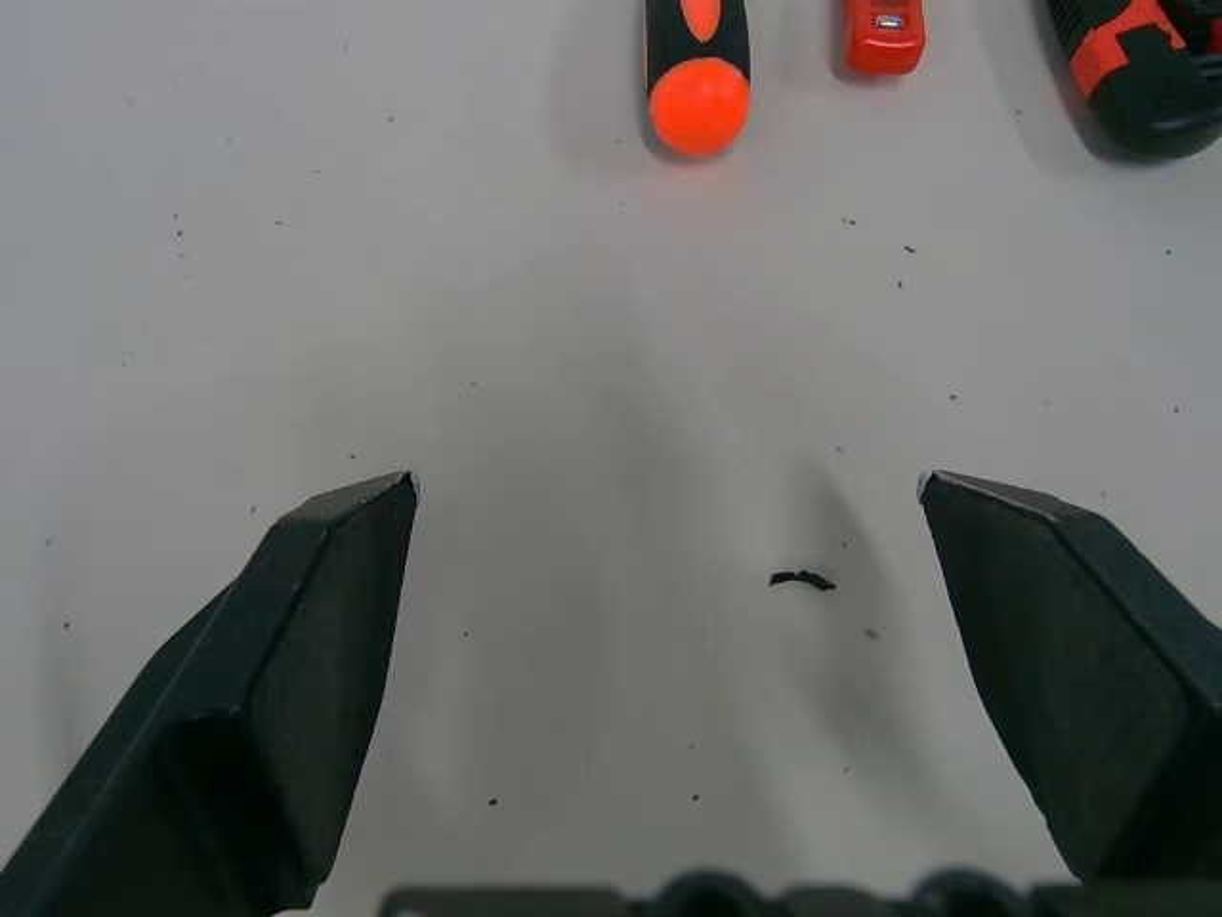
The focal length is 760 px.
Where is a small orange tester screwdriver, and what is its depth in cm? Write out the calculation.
Pixel: (697, 48)
Edges: (646, 78), (749, 78)
Size in pixels = 749 − 646 = 103 px
Real size ≈ 2.2 cm
Depth = focal length × real size / size in pixels = 760 × 2.2 / 103 = 16.2 cm
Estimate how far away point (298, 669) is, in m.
0.066
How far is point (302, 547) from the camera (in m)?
0.073
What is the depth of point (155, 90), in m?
0.175
